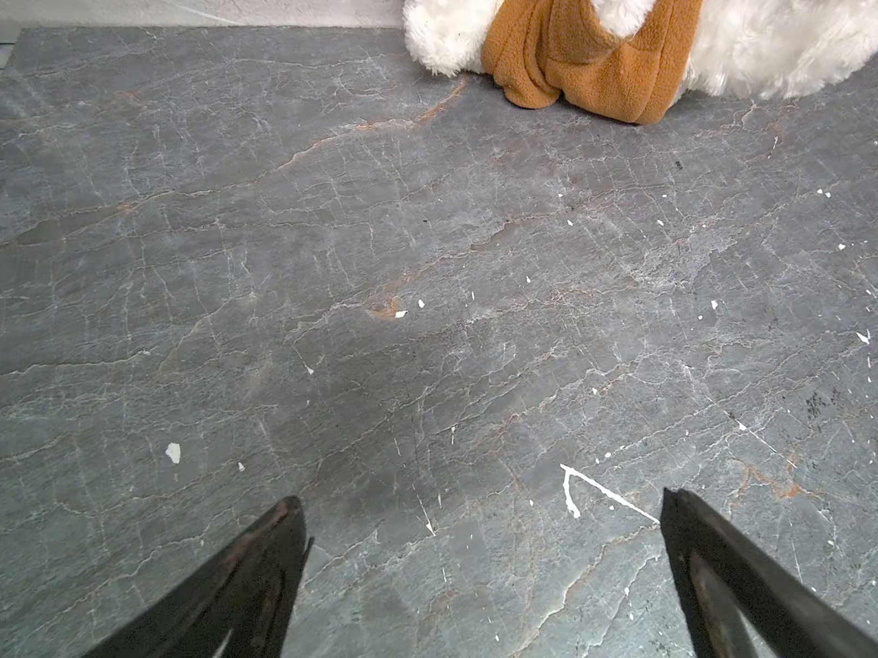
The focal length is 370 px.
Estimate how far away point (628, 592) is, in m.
0.185
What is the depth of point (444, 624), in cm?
17.1
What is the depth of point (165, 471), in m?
0.183
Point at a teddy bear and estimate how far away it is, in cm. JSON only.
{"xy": [539, 60], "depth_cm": 27.8}
